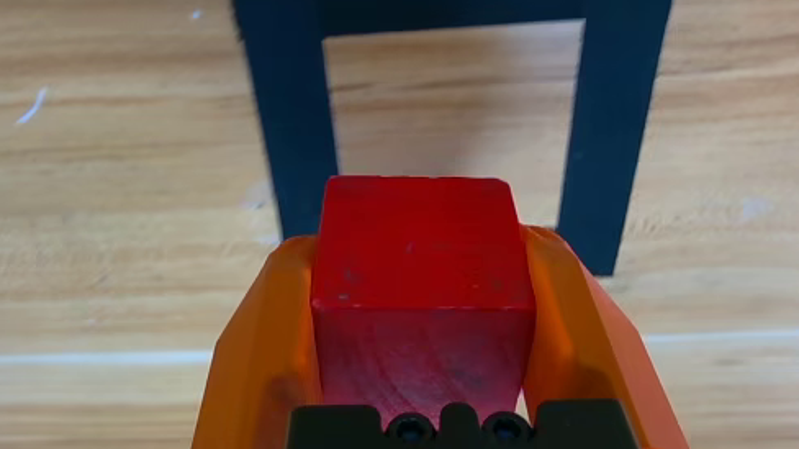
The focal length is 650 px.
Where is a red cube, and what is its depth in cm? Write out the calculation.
Position in the image: (423, 299)
Opposite edges: (310, 299), (534, 299)
Size in pixels = 534 - 310 = 224 px
Real size ~ 4.0 cm
Depth = focal length * real size / size in pixels = 650 * 4.0 / 224 = 11.6 cm
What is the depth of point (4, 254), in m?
0.200
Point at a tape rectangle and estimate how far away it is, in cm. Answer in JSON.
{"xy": [614, 84], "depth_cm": 16.2}
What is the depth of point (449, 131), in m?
0.171
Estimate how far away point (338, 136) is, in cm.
17.3
